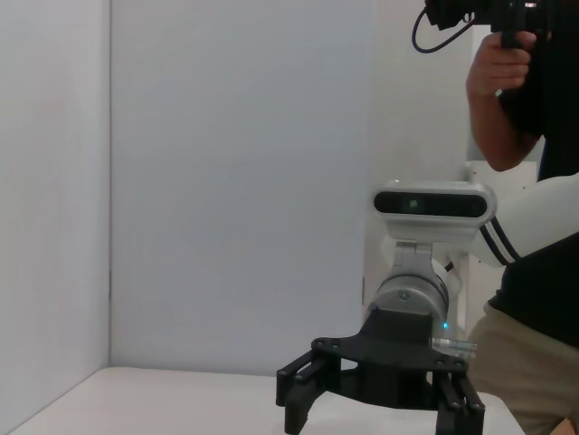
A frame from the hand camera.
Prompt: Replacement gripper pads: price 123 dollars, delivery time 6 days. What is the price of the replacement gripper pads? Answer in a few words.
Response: 123 dollars

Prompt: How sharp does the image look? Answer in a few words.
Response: Slightly soft and grainy

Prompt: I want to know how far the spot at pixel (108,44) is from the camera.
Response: 83.4cm

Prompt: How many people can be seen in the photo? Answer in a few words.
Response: One person

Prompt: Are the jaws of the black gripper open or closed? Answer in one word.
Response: Open

